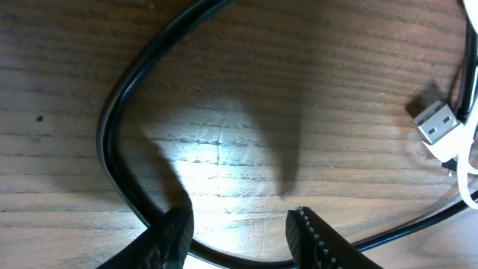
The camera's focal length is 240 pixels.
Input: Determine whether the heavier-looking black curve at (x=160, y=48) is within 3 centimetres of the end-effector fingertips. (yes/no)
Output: No
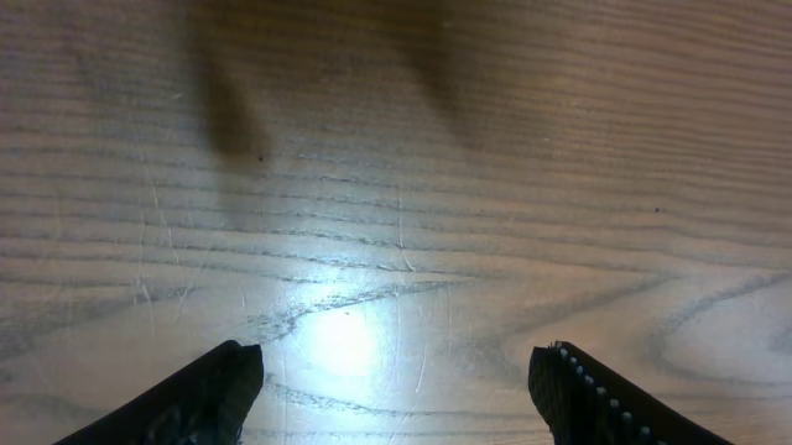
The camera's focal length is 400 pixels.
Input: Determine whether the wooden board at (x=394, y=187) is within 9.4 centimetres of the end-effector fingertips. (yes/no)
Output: Yes
